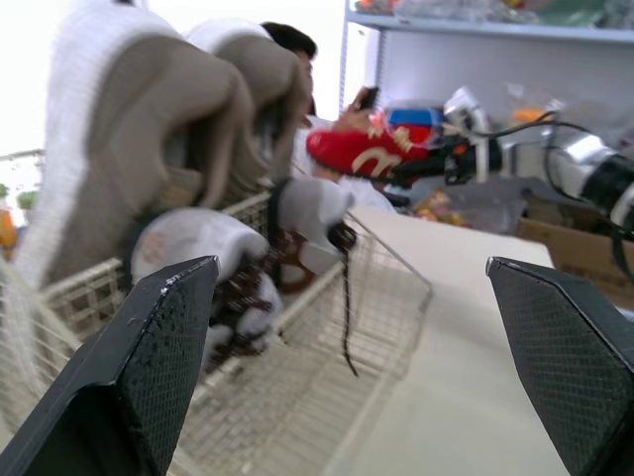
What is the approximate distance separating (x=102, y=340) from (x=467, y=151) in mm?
489

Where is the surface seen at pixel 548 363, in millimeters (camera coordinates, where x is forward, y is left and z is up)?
(77, -46, -25)

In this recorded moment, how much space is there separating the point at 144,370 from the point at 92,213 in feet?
0.62

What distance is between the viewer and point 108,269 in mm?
207

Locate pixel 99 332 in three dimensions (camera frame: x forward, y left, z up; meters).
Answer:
(0.064, 0.037, -0.016)

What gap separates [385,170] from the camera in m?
0.52

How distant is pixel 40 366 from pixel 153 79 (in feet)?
0.55

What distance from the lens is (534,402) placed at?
0.08m

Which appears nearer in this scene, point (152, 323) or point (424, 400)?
point (152, 323)

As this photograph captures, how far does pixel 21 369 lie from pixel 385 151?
1.421ft

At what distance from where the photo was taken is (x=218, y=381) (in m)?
0.21

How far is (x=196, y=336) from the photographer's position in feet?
0.28

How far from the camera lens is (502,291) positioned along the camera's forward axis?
9.4 centimetres

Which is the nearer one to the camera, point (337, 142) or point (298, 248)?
point (298, 248)

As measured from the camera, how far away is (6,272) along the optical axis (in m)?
0.18

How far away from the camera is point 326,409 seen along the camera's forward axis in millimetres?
358

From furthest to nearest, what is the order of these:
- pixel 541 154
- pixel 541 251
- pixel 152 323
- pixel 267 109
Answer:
pixel 541 251 > pixel 541 154 > pixel 267 109 > pixel 152 323

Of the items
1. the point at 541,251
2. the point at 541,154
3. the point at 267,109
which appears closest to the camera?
the point at 267,109

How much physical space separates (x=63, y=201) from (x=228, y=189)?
10.7 cm

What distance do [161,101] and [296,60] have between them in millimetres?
103

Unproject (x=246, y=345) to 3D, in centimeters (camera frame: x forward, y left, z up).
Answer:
(21.3, 4.0, -5.9)

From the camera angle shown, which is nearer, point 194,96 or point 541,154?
point 194,96

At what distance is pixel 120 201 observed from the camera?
0.21m
